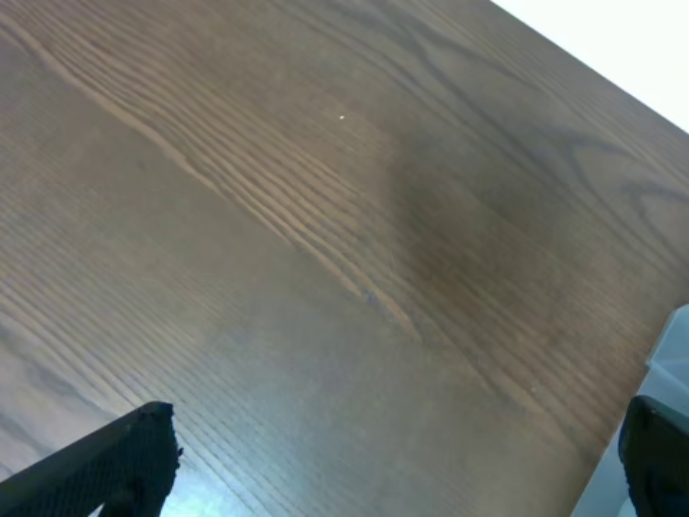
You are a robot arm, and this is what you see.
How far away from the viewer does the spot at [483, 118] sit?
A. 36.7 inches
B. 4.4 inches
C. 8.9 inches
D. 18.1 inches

D

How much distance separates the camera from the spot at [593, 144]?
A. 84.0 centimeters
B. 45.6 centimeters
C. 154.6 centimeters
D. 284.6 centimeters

B

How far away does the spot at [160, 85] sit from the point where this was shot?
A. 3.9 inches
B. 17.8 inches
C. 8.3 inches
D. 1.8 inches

B

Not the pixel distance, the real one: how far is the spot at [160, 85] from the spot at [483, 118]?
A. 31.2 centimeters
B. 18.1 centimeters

A

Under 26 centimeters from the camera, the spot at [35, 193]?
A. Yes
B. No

B

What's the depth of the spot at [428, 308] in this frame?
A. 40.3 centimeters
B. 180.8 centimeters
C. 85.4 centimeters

A

